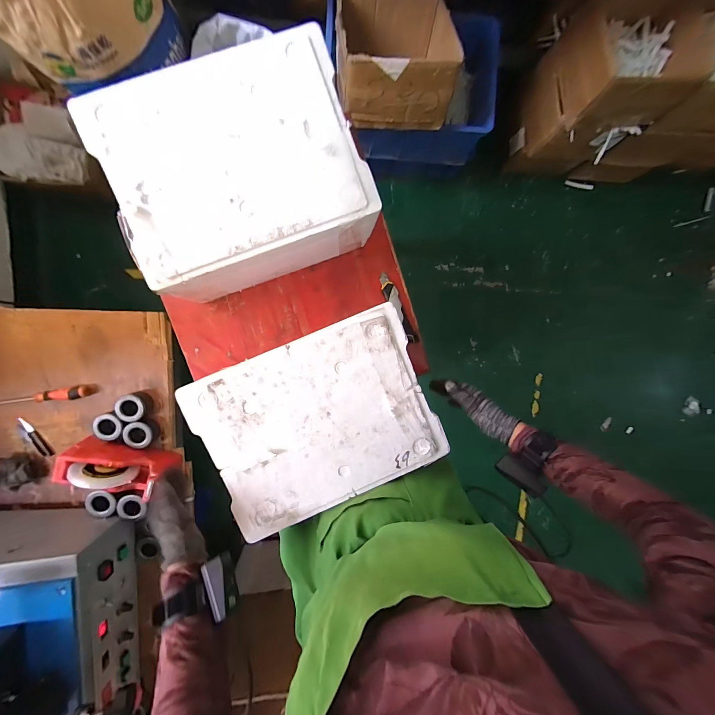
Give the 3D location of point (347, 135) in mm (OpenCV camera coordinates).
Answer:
(-15, -343, 464)

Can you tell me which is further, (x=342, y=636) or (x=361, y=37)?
(x=361, y=37)

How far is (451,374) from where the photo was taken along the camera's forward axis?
1.427 m

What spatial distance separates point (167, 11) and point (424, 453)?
1.267 m

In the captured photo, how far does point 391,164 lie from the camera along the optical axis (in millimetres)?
1230

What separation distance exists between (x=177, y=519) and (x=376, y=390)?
0.348 m

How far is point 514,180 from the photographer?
1.322m

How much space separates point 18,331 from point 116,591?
595 mm

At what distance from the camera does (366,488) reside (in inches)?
20.55

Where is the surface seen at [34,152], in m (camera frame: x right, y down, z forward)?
(-1.082, -0.688, 1.007)

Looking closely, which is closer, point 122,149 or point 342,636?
point 342,636

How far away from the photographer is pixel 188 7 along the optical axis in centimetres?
105.8

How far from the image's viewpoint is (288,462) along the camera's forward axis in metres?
0.498

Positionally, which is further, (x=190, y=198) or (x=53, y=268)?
(x=53, y=268)

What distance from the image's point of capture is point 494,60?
95.6 centimetres

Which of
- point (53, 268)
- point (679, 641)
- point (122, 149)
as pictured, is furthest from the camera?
point (53, 268)

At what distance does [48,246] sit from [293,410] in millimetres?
1380

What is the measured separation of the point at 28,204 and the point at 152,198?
1160 millimetres

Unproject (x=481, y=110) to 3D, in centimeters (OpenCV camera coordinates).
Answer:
(41.8, -83.3, 101.4)

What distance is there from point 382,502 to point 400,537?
0.123 m

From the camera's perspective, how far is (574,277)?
1354 mm

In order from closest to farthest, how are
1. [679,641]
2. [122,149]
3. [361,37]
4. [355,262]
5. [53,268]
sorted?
[679,641], [122,149], [355,262], [361,37], [53,268]

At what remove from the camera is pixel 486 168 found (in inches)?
48.90
